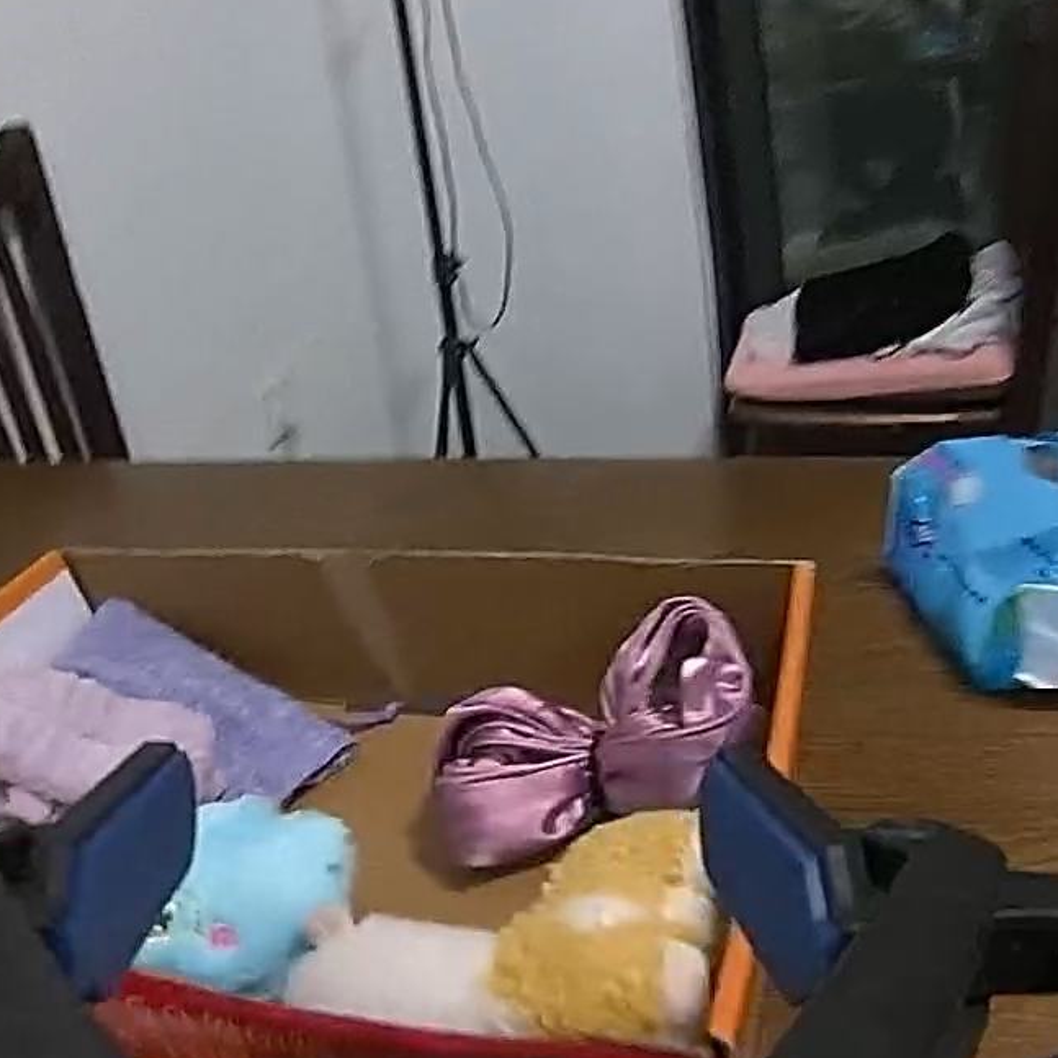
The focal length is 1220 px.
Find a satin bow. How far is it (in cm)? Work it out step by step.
Pixel: (525, 774)
Endpoints: (435, 822), (749, 668)
Size in pixels = √((749 − 435)² + (822 − 668)²) = 350 px
Real size ≈ 11.4 cm
Distance = focal length × real size / size in pixels = 1220 × 11.4 / 350 = 39.7 cm
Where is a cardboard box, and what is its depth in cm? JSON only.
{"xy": [334, 627], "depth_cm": 49.2}
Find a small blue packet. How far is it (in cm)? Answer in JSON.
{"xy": [1042, 574], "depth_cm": 41.9}
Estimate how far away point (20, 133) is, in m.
1.24
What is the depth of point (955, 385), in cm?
146.6
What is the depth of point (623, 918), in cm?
28.8
